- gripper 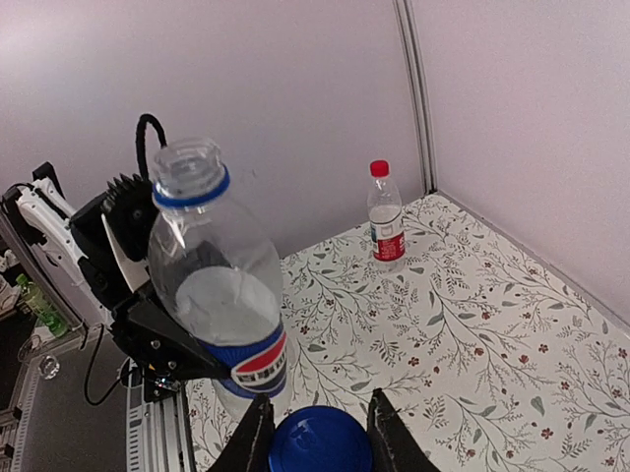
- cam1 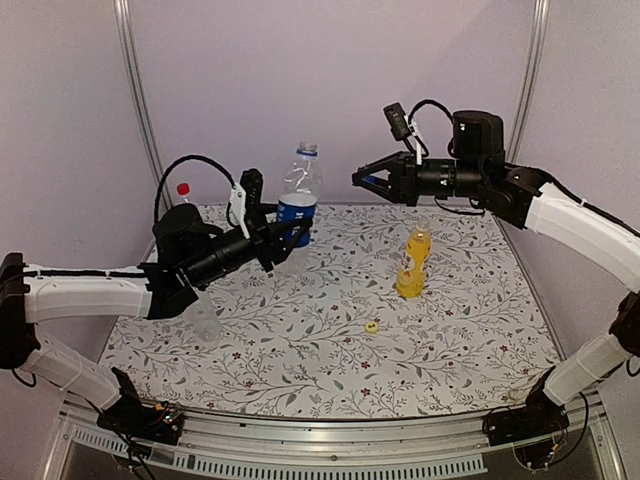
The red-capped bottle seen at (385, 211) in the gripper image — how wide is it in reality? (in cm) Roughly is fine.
~6 cm

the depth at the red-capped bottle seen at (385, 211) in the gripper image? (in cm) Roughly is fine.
~59 cm

